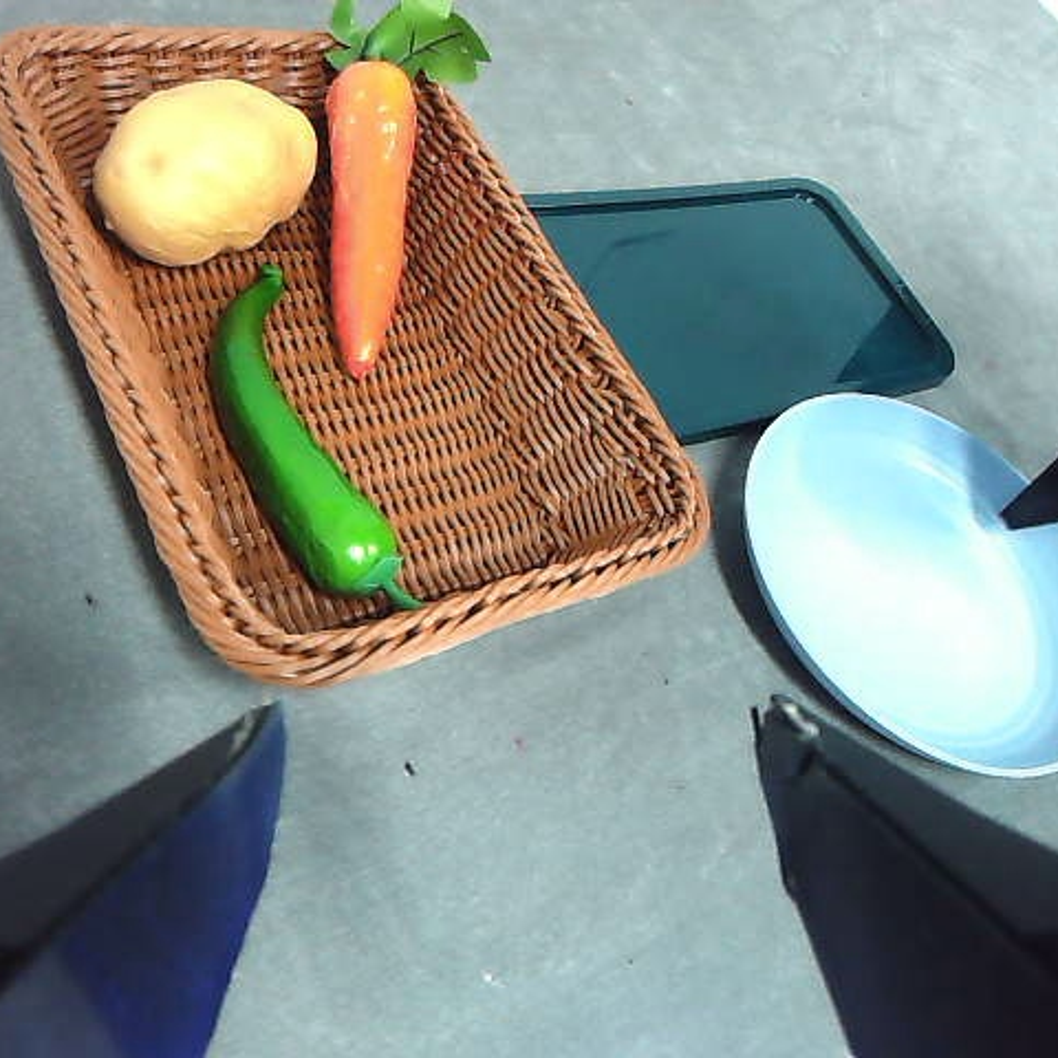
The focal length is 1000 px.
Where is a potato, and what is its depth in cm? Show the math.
Location: (206, 170)
Opposite edges: (97, 203), (313, 135)
Apparent span = √((313 - 97)² + (203 - 135)²) = 226 px
Real span ≈ 9.1 cm
Depth = focal length × real span / apparent span = 1000 × 9.1 / 226 = 40.3 cm
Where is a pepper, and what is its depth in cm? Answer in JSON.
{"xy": [294, 446], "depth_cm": 35.6}
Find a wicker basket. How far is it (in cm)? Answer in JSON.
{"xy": [653, 474], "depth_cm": 38.8}
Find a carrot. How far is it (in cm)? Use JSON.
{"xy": [371, 188], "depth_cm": 42.1}
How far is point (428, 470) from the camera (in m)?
0.409
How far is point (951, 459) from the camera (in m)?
0.526
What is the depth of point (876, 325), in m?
0.582
